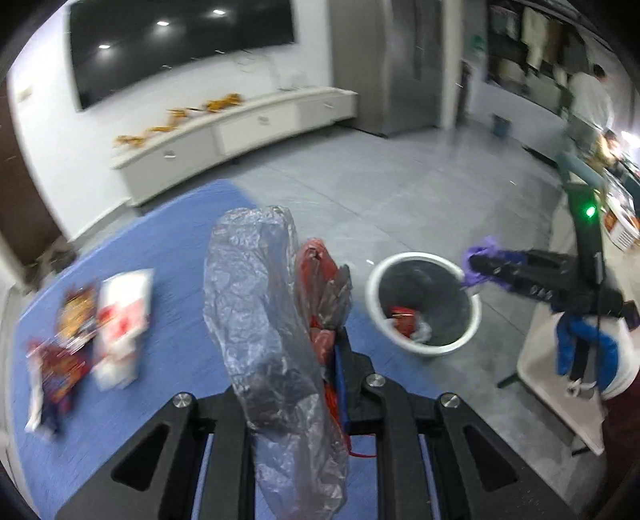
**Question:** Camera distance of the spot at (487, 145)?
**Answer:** 186.3cm

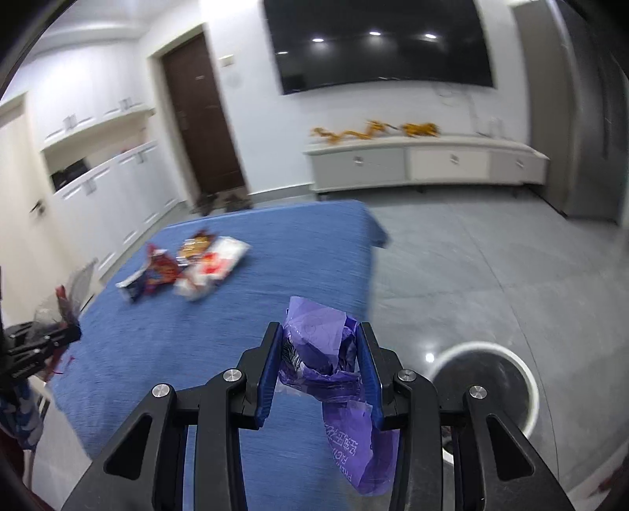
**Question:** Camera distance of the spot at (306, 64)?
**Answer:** 117.9cm

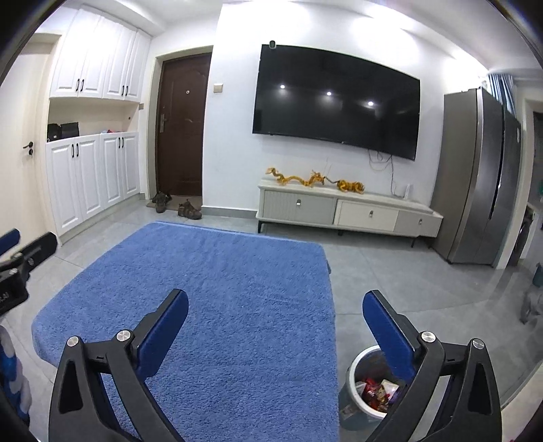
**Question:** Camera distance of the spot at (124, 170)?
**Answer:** 200.1cm

